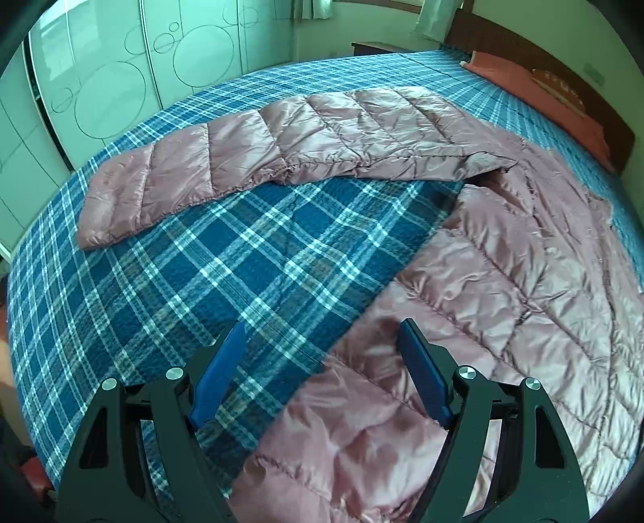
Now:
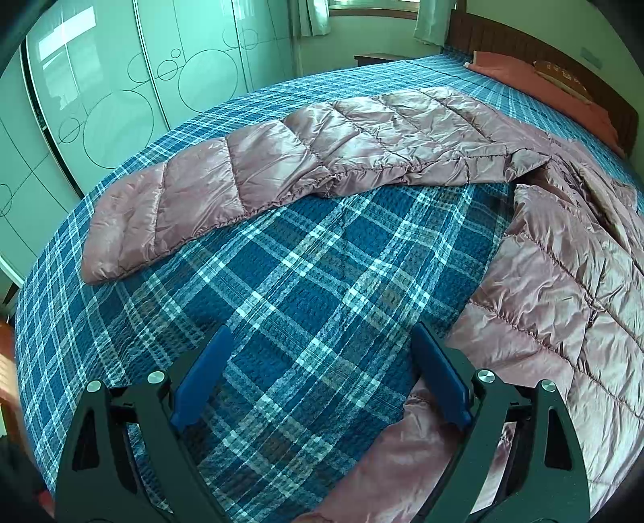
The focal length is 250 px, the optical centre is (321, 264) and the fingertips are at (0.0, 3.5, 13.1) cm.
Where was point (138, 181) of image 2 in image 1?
[129, 161]
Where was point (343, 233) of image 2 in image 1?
[292, 216]
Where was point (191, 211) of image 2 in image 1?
[171, 191]
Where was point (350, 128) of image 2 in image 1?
[316, 123]
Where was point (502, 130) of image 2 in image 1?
[464, 133]
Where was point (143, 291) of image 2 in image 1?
[128, 256]
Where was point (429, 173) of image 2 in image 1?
[376, 169]
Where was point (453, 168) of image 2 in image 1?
[401, 165]
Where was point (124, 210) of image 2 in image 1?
[115, 186]
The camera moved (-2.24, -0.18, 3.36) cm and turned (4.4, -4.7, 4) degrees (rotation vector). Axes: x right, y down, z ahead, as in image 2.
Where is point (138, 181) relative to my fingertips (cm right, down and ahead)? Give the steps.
Match in image 1: (129, 161)
Lens distortion: too large to triangulate
Depth ≈ 17.9 cm
Right of the camera ≈ -17.2 cm
Down from the camera ≈ -7.8 cm
From the fingertips = (right, down, depth) − fingertips = (-17.2, -7.8, 17.9) − (0.0, 3.5, 13.1) = (-17.2, -11.3, 4.8) cm
Between the fingers? no
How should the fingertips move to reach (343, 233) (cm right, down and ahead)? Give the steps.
Match in image 1: (292, 216)
Lens distortion: small
Without the rotation = (292, 216) rotated by (-4.4, 4.7, -4) degrees = (310, 237)
Shift in x = 310 − 343 = -33 px
Pixels from centre = 310 − 321 = -11 px
Depth = (focal length × move right − pixels from centre × move ahead) ÷ shift = (250 × (-2.24) − (-11) × 3.36) ÷ (-33) = (-560 − (-36.96)) ÷ (-33) = -523.04 ÷ (-33) = 15.8 cm
Right of the camera = (x − centre x) × depth ÷ focal length = (343 − 321) × 15.8 ÷ 250 = 1.4 cm
Down from the camera = (y − centre y) × depth ÷ focal length = (233 − 264) × 15.8 ÷ 250 = -2.0 cm
From the fingertips = (right, down, depth) − fingertips = (1.4, -2.0, 15.8) − (0.0, 3.5, 13.1) = (1.4, -5.5, 2.7) cm
Between the fingers? no
